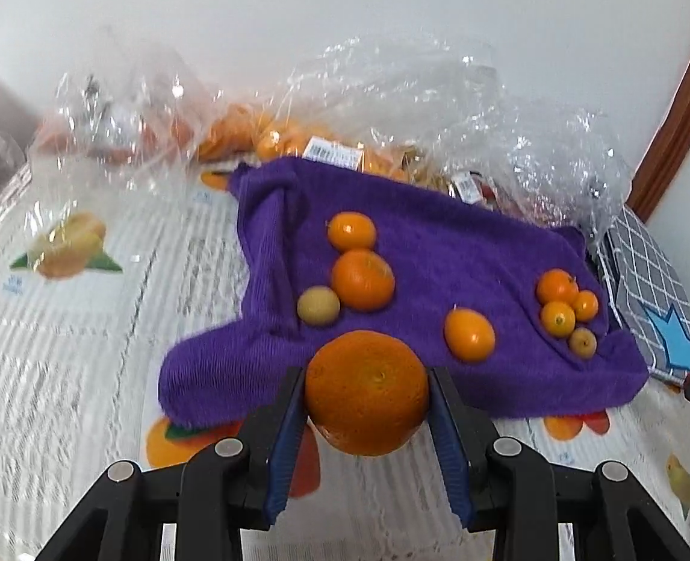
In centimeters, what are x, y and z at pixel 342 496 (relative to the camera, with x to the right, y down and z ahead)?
(-0.3, 10.3, 15.5)

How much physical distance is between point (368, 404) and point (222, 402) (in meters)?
0.09

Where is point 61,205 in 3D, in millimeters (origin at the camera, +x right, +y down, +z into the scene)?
(-218, -57, 217)

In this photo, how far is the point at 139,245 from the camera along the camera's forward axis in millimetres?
231

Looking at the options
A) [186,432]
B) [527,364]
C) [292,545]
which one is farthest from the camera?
[527,364]

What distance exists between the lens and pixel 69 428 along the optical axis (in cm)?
13.1

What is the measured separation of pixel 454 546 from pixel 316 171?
0.976 ft

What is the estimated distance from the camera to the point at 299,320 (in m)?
0.22

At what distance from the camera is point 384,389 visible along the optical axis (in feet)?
0.34

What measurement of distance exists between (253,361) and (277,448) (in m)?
0.08

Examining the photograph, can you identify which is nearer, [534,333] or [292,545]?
[292,545]

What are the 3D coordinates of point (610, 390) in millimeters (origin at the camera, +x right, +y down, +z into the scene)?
(206, 87, 227)

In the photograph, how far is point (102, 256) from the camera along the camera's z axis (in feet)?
0.70

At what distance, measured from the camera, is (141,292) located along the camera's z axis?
0.20 m

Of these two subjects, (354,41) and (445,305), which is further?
(354,41)

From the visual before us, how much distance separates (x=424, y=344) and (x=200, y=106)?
0.29m

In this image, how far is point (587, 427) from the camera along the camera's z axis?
0.23 m

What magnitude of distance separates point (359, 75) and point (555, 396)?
0.37m

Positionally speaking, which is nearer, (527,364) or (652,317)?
(527,364)

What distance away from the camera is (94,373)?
0.516ft

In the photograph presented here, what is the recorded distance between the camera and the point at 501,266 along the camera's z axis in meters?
0.34

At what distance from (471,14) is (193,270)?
0.45m

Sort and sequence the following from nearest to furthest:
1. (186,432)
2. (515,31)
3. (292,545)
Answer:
(292,545) → (186,432) → (515,31)
